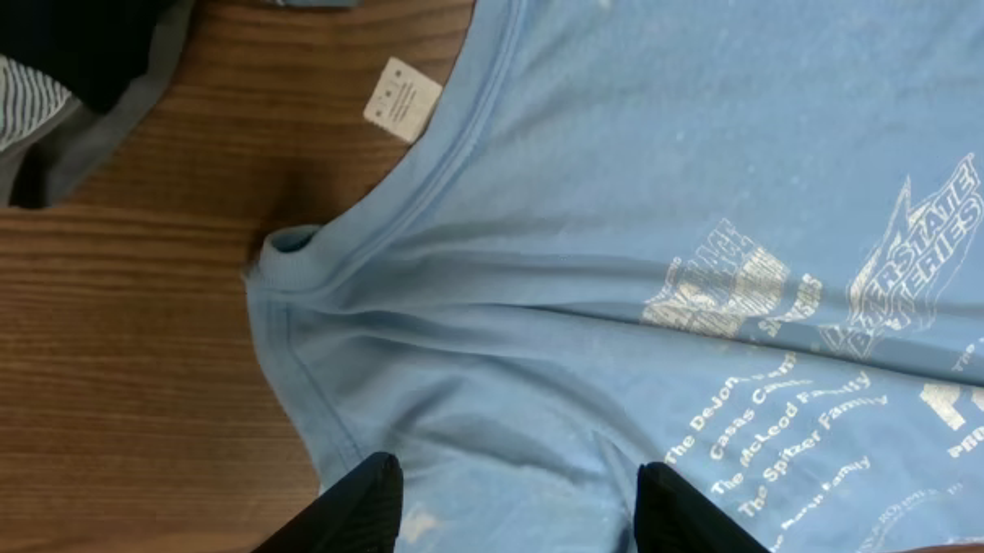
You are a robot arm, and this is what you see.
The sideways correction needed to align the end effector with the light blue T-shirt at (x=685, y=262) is 7.9 cm to the right.
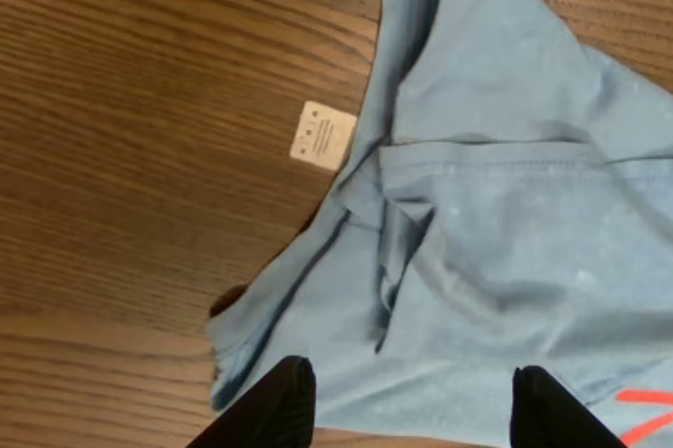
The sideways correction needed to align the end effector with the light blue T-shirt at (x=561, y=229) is 7.1 cm to the right.
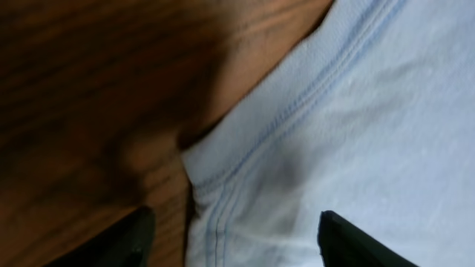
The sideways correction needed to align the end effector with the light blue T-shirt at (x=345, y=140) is 5.2 cm to the right.
